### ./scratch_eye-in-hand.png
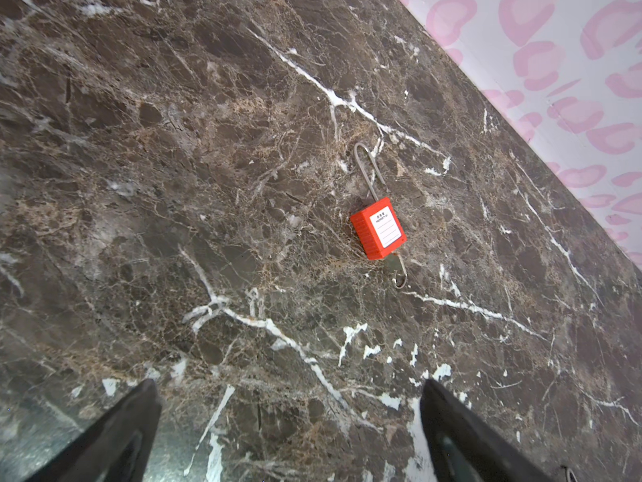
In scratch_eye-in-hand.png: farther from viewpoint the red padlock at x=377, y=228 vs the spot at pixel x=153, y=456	red padlock at x=377, y=228
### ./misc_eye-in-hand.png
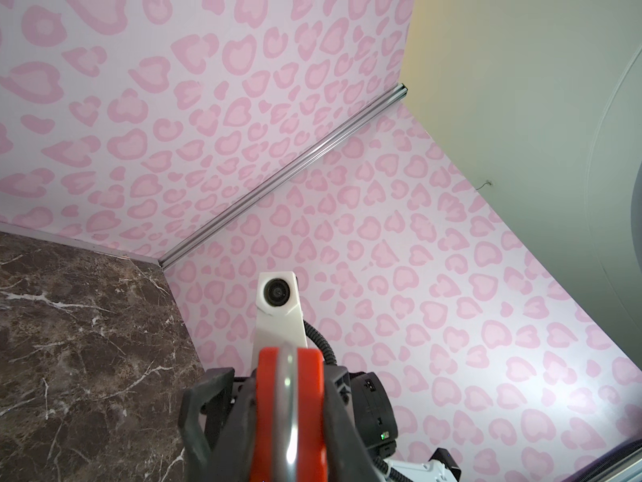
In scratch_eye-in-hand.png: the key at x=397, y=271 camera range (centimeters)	29.2
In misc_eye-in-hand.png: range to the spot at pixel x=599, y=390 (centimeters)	74.6
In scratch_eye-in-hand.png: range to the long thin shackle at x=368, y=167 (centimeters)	29.5
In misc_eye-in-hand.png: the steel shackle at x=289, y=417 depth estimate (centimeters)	7.5
